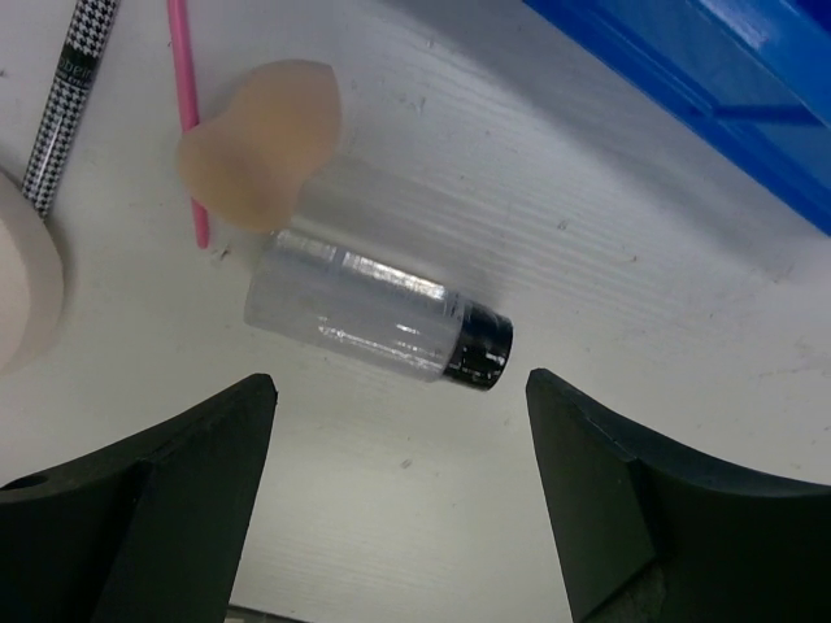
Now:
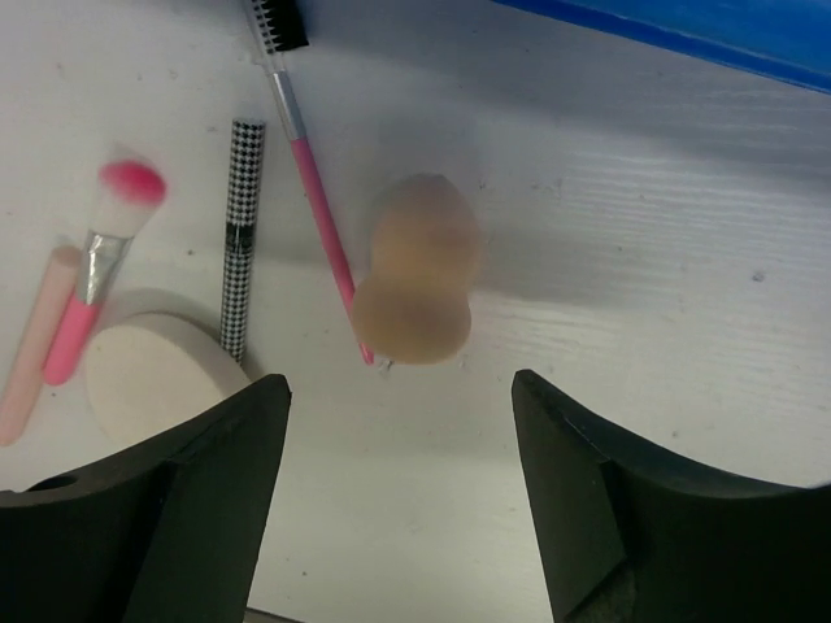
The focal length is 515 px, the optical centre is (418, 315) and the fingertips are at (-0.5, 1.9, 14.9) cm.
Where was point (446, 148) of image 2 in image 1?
[336, 41]
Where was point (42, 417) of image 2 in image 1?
out of view
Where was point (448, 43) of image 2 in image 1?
out of view
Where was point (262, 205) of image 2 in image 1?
[114, 41]
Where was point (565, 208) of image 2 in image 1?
[423, 127]
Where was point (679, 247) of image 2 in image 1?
[509, 187]
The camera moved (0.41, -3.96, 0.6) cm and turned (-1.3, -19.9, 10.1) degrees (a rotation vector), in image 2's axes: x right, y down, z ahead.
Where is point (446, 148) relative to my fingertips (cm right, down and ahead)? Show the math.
In image 1: (336, 41)
Lens distortion: small
Corrected for the turn = (336, 41) rotated by (1.3, 19.9, -10.1) degrees = (467, 32)
Parallax in y = 32 - 148 = -116 px
Pixels from centre = 32 - 315 = -283 px
Depth = (focal length * move down - pixels from centre * move ahead) / parallax = (515 * (-3.96) - (-283) * 0.6) / (-116) = (-2039.4 - (-169.8)) / (-116) = -1869.6 / (-116) = 16.1 cm
Right of the camera = (x - centre x) * depth / focal length = (446 - 418) * 16.1 / 515 = 0.9 cm
Down from the camera = (y - centre y) * depth / focal length = (148 - 315) * 16.1 / 515 = -5.2 cm
From the fingertips = (right, down, depth) - fingertips = (0.9, -5.2, 16.1) - (-0.5, 1.9, 14.9) = (1.4, -7.1, 1.2) cm
Between the fingers? no
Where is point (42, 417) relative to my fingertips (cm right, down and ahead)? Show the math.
In image 1: out of view, so can't triangulate
Estimated depth ≈ 25.6 cm
Right of the camera ≈ -19.0 cm
Down from the camera ≈ 5.1 cm
From the fingertips = (right, down, depth) - fingertips = (-19.0, 5.1, 25.6) - (-0.5, 1.9, 14.9) = (-18.5, 3.2, 10.7) cm
Between the fingers? no
